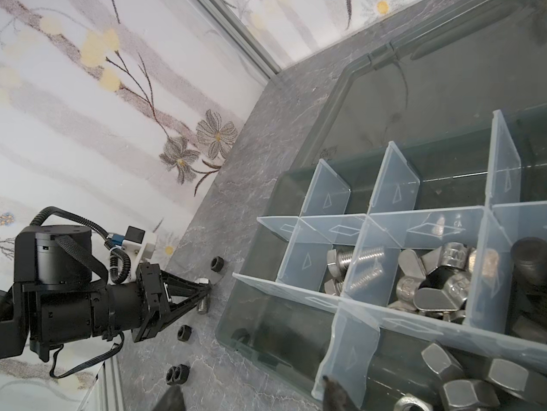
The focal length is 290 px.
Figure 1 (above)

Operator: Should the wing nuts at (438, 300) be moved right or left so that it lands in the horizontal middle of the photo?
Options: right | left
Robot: left
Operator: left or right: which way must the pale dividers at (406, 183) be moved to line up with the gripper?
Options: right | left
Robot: left
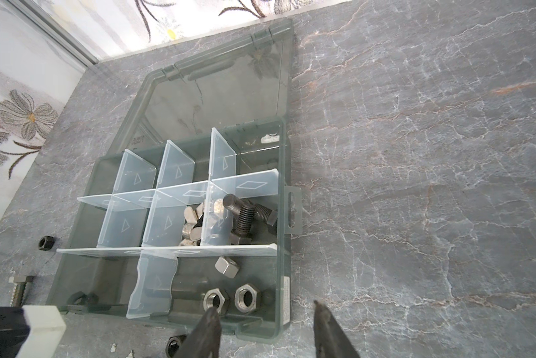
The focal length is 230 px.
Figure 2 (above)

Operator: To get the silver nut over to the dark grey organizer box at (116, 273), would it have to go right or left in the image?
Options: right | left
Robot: left
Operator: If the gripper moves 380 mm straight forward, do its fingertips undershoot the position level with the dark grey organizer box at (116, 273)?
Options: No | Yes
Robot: No
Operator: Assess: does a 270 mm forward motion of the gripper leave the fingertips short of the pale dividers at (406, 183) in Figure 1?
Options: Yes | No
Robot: No
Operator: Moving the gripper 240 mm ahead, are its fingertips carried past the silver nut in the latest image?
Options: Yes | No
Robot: Yes
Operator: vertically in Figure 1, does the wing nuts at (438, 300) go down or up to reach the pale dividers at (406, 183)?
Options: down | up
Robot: up
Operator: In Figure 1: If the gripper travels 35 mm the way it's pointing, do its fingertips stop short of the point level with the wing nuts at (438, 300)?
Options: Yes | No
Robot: Yes
